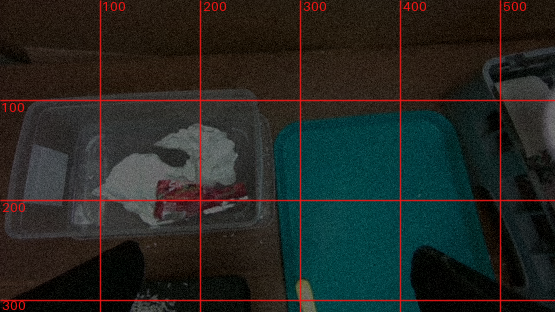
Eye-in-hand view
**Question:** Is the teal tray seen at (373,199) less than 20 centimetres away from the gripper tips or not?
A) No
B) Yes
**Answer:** A

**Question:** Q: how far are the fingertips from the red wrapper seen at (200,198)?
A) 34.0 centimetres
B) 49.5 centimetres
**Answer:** A

